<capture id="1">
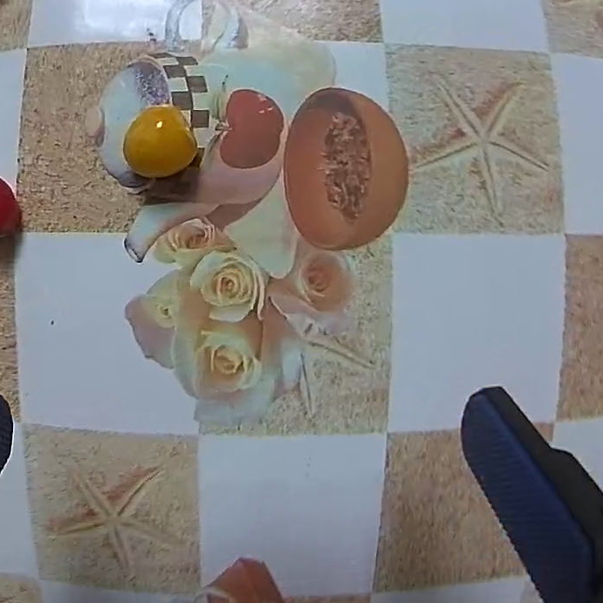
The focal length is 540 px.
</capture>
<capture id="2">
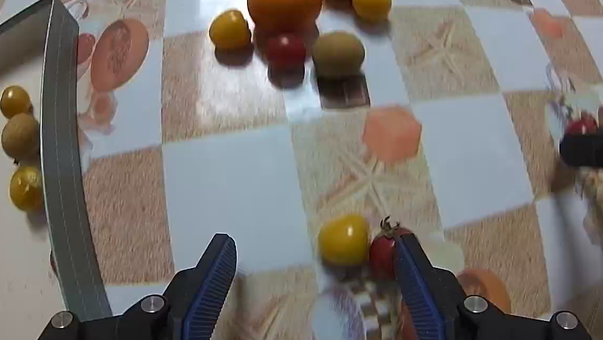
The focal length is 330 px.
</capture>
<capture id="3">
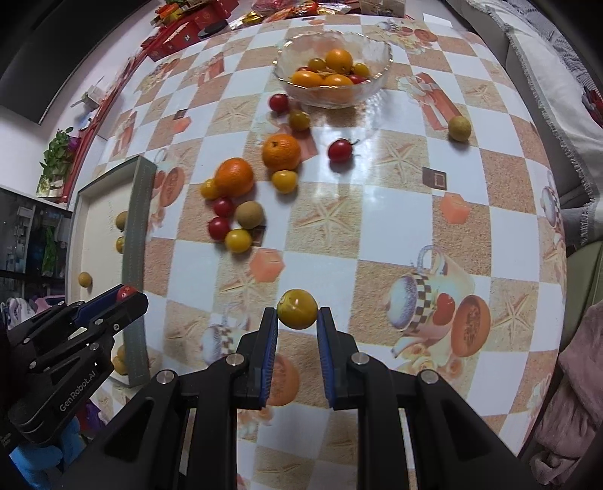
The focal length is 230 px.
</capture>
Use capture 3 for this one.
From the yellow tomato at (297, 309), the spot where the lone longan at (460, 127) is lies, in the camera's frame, 156 millimeters to the right, 149 millimeters up and 39 millimeters forward.
